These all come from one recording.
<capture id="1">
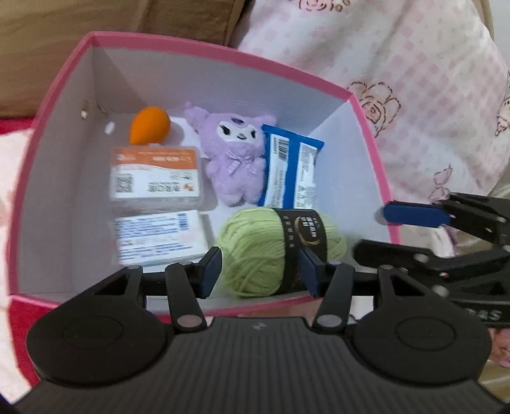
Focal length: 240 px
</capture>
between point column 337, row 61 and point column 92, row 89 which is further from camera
point column 337, row 61
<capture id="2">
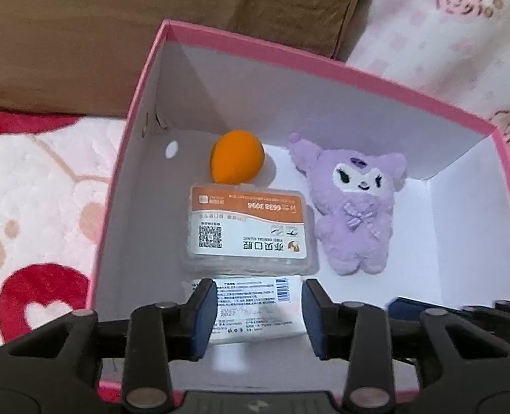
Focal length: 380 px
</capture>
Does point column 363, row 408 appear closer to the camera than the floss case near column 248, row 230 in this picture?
Yes.
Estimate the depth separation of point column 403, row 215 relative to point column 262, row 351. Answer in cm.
9.1
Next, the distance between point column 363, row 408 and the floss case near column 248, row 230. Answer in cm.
19.9
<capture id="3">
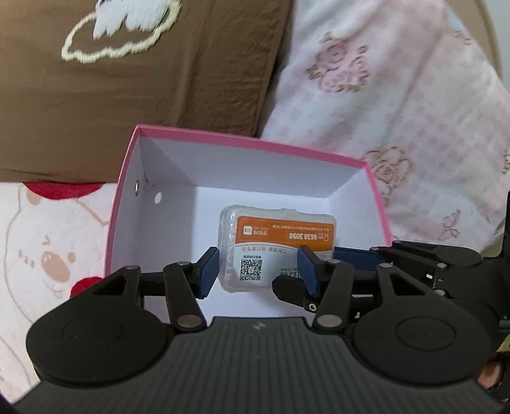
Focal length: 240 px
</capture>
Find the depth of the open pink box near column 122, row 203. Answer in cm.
18.9
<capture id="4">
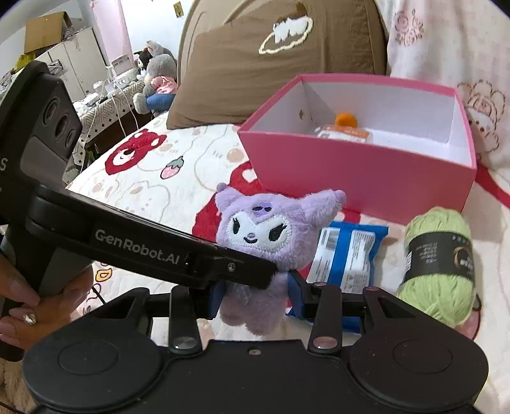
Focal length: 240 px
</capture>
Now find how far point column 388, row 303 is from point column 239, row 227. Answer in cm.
8.0
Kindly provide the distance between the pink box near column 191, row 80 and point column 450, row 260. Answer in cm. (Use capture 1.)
24.7
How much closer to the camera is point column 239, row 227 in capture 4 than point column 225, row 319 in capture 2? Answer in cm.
12.2
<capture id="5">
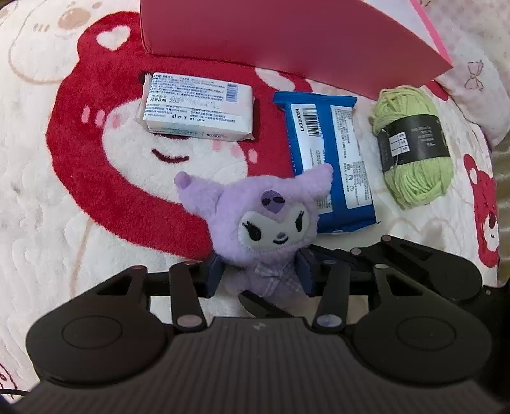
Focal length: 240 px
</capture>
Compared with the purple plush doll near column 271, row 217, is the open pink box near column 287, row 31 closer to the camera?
No.
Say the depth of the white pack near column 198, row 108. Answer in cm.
15.4
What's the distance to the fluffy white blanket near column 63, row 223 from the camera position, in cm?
12.1
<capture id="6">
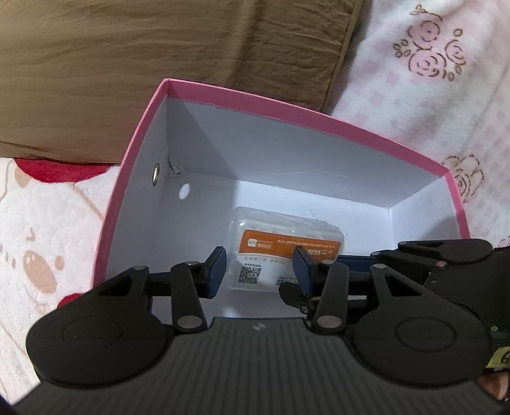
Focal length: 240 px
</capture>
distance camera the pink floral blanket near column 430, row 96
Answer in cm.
16.8
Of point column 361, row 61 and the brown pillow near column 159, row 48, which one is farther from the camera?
point column 361, row 61
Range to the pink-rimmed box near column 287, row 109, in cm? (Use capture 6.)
15.0
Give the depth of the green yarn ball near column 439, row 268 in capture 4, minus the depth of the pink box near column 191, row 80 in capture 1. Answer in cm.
-5.1
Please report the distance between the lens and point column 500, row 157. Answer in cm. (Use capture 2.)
27.4
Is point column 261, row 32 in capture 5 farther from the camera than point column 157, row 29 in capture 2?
No.
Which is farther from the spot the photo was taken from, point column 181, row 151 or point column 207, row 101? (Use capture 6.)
point column 181, row 151
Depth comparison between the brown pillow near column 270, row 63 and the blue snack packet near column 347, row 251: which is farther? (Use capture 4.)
brown pillow
